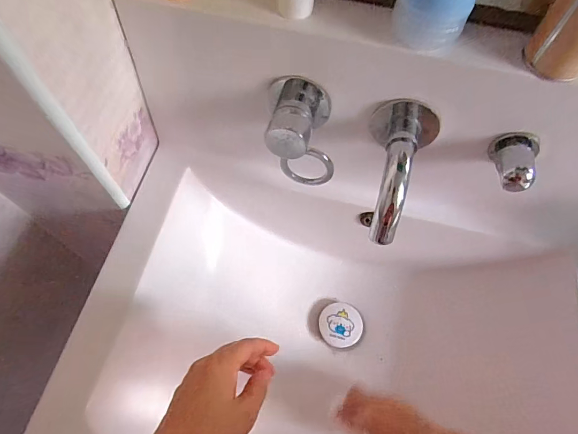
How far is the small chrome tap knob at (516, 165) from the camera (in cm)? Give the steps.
Edge pixels: (513, 132), (513, 192)
Physical size ≈ 6.0 cm
Size in the image = 192 − 132 = 60 px
Focal length ≈ 380 px
Distance = focal length × physical size / size in the image = 380 × 6.0 / 60 = 38.0 cm
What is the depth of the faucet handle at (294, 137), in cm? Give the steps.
Edge pixels: (296, 75), (301, 184)
Physical size ≈ 11.6 cm
Size in the image = √((301 − 296)² + (184 − 75)²) = 109 px
Distance = focal length × physical size / size in the image = 380 × 11.6 / 109 = 40.4 cm
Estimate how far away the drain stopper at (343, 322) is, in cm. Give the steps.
Edge pixels: (340, 302), (341, 349)
Physical size ≈ 6.7 cm
Size in the image = √((341 − 340)² + (349 − 302)²) = 47 px
Distance = focal length × physical size / size in the image = 380 × 6.7 / 47 = 54.2 cm
